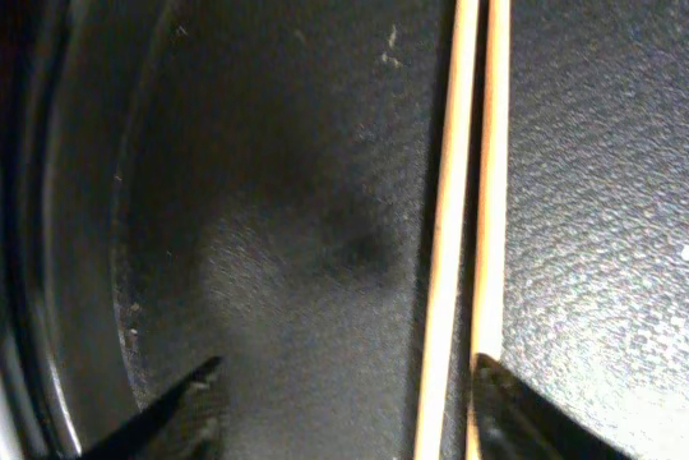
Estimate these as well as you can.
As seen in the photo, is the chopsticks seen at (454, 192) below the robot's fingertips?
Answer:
No
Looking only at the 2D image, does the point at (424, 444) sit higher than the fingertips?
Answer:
No
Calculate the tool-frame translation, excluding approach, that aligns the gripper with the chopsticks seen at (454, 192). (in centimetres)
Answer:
Right by 2.7 centimetres, up by 3.4 centimetres
